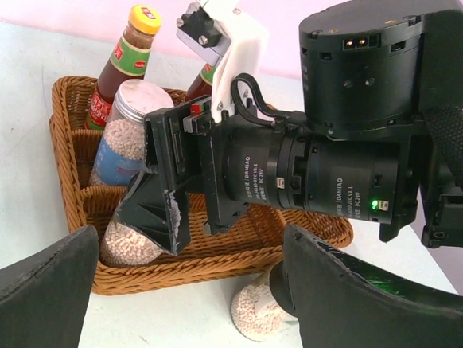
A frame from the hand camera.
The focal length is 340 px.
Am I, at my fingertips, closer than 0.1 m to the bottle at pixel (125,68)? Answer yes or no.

no

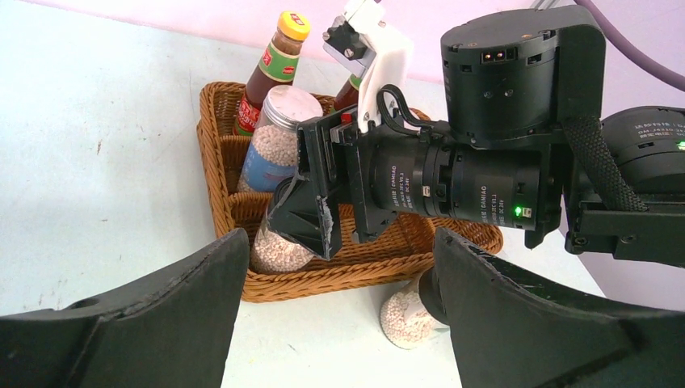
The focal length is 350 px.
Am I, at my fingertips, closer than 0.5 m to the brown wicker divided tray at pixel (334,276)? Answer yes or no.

yes

